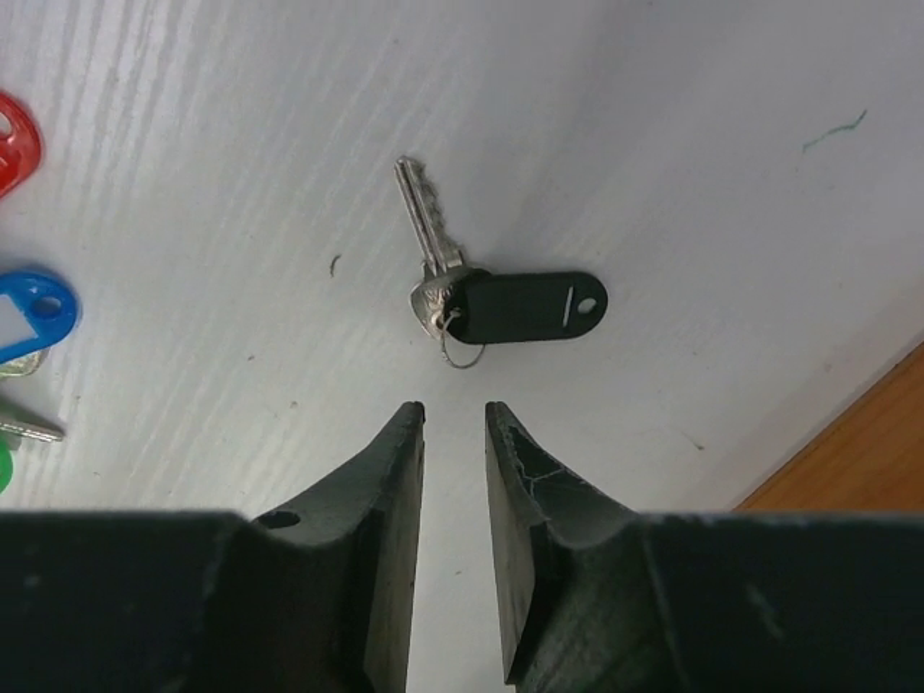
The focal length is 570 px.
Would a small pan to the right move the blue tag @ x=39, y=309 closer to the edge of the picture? Yes.
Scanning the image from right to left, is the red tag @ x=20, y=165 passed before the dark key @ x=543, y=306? No.
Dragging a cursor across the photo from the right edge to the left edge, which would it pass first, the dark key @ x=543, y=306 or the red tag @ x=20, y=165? The dark key.
